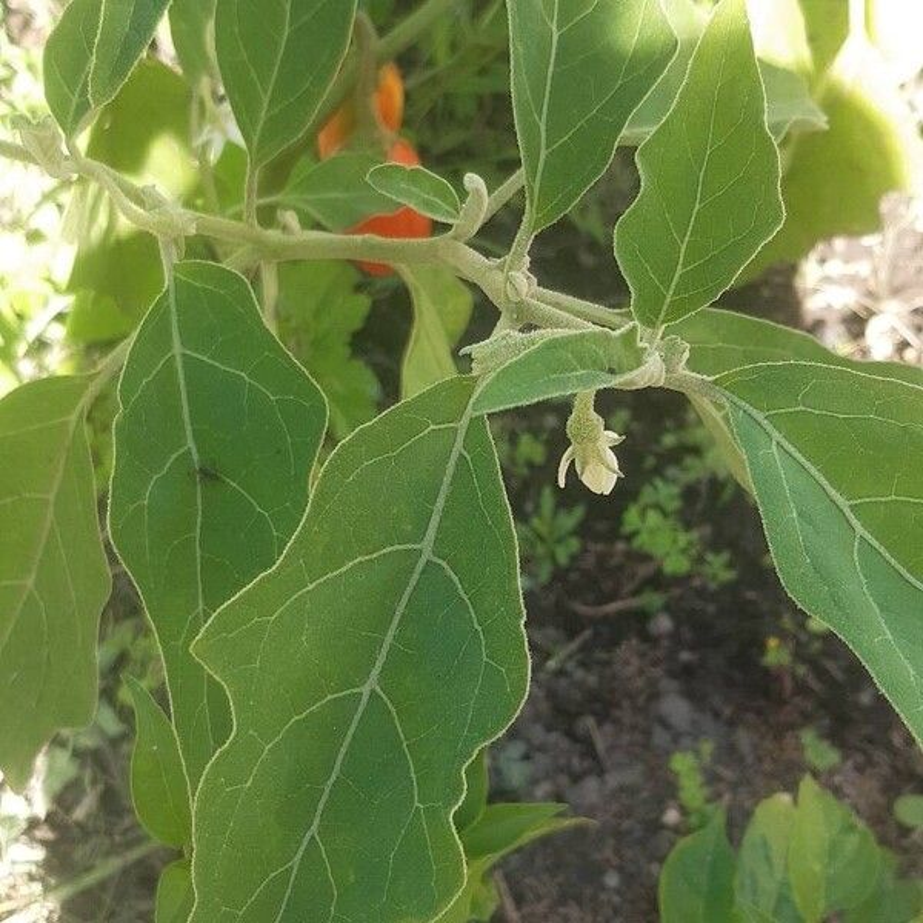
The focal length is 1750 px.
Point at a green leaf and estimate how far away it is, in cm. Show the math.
Location: (206, 471)
Endpoints: (193, 785), (220, 268)
Span in the image = sqrt((220 - 193)**2 + (785 - 268)**2) = 518 px
Actual span ~ 13.0 cm
Distance from the camera = focal length * actual span / span in the image = 1750 * 13.0 / 518 = 43.9 cm
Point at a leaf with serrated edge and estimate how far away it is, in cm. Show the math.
Location: (373, 665)
Endpoints: (276, 919), (534, 346)
Span in the image = sqrt((534 - 276)**2 + (919 - 346)**2) = 628 px
Actual span ~ 13.6 cm
Distance from the camera = focal length * actual span / span in the image = 1750 * 13.6 / 628 = 37.9 cm
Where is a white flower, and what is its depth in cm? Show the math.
Location: (594, 462)
Endpoints: (559, 485), (623, 440)
Span in the image = sqrt((623 - 559)**2 + (485 - 440)**2) = 78 px
Actual span ~ 1.8 cm
Distance from the camera = focal length * actual span / span in the image = 1750 * 1.8 / 78 = 40.4 cm
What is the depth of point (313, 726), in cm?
38.0
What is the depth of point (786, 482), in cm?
38.2
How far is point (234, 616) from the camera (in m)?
0.377
